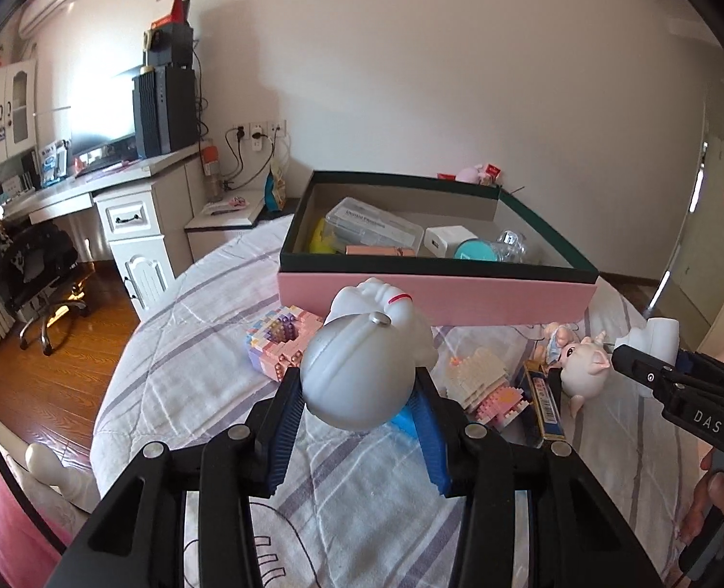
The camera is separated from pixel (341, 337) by 10 centimetres.
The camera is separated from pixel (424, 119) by 121 centimetres.
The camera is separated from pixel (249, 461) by 7 centimetres.
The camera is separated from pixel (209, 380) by 17 centimetres.
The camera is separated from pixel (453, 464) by 7 centimetres.
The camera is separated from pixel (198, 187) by 110 centimetres.
